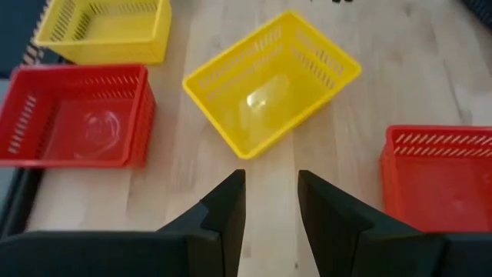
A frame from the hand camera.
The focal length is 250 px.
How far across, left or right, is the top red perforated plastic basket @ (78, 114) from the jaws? left 0.224 m
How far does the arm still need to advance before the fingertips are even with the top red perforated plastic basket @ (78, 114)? 0.205 m
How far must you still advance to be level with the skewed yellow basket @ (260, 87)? 0.221 m
